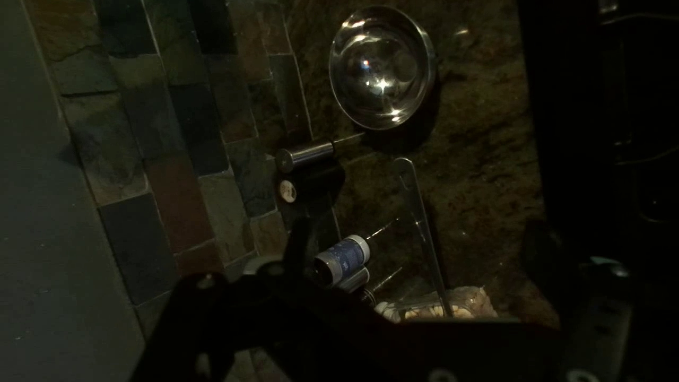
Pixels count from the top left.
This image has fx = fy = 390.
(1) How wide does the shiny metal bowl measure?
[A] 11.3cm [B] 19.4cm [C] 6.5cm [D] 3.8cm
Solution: [A]
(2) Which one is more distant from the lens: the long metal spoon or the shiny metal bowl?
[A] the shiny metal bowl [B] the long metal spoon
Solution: [A]
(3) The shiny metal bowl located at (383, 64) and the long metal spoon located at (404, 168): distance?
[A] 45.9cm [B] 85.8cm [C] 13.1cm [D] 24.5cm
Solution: [C]
